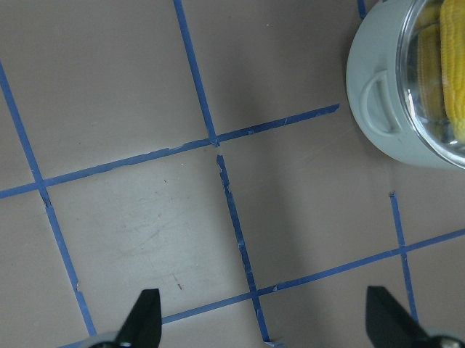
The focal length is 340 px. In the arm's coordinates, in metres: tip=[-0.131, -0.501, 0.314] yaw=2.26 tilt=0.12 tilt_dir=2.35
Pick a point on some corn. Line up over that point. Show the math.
Corn: at (449, 76)
Spot straight below the gripper: (218, 193)
Error right in the image: about 0.283 m
Error up in the image: about 0.148 m
Image right, in the arm's axes = (cos(yaw), sin(yaw)) = (cos(2.26), sin(2.26)) = (-0.636, 0.772)
Image up, in the arm's axes = (-sin(yaw), cos(yaw)) = (-0.772, -0.636)
Move = error right * image right + error up * image up = 0.283 * (-0.636, 0.772) + 0.148 * (-0.772, -0.636) = (-0.294, 0.124) m
Goal = tip + move = (-0.131, -0.501) + (-0.294, 0.124) = (-0.425, -0.377) m
Distance to move = sqrt((-0.294)^2 + 0.124^2) = 0.319 m
Lined up already (within 0.02 m)? 0.319 >= 0.02, so no
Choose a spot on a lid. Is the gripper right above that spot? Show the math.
Lid: at (431, 41)
Spot straight below the gripper: (218, 193)
Error right in the image: about 0.280 m
Error up in the image: about 0.198 m
Image right, in the arm's axes = (cos(yaw), sin(yaw)) = (cos(2.26), sin(2.26)) = (-0.636, 0.772)
Image up, in the arm's axes = (-sin(yaw), cos(yaw)) = (-0.772, -0.636)
Move = error right * image right + error up * image up = 0.280 * (-0.636, 0.772) + 0.198 * (-0.772, -0.636) = (-0.331, 0.090) m
Goal = tip + move = (-0.131, -0.501) + (-0.331, 0.090) = (-0.462, -0.411) m
Distance to move = sqrt((-0.331)^2 + 0.090^2) = 0.343 m
Lined up (within 0.02 m)? 0.343 >= 0.02, so no
